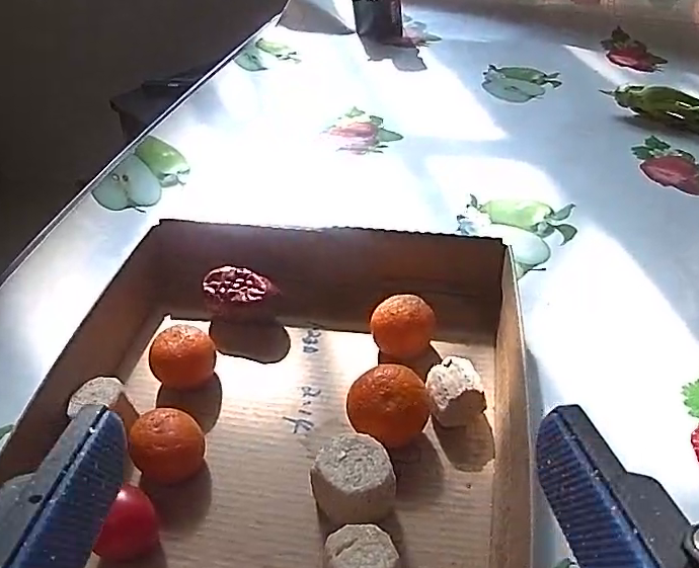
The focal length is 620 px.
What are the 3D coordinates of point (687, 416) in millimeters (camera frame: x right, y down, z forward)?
(167, 68, 272)

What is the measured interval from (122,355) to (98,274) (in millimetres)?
74

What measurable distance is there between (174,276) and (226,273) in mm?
50

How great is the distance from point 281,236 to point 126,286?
90 millimetres

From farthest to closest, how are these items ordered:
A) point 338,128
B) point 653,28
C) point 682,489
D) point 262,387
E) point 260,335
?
point 653,28
point 338,128
point 260,335
point 262,387
point 682,489

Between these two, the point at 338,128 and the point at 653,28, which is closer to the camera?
the point at 338,128

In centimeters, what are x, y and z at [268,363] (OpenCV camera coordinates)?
(-4.0, 4.1, 31.2)

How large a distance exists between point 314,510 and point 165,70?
155.6 cm

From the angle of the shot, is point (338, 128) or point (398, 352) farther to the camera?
point (338, 128)

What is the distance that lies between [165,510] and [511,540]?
14.3 cm

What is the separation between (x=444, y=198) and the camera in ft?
1.386

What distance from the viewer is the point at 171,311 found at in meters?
0.347

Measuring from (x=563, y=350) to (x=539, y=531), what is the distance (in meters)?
0.106

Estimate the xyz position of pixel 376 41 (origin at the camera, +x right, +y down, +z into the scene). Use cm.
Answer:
(3.2, -28.1, 68.3)

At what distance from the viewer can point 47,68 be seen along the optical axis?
162.2 cm

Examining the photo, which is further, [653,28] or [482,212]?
[653,28]

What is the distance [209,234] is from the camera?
0.347 metres

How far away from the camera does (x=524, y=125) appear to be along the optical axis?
505 millimetres

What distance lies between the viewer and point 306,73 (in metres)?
0.611

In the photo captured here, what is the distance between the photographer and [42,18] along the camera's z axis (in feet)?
4.984

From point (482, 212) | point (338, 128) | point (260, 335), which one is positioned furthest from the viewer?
point (338, 128)

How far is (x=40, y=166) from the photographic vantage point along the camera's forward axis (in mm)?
1877

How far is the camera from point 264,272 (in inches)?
13.77
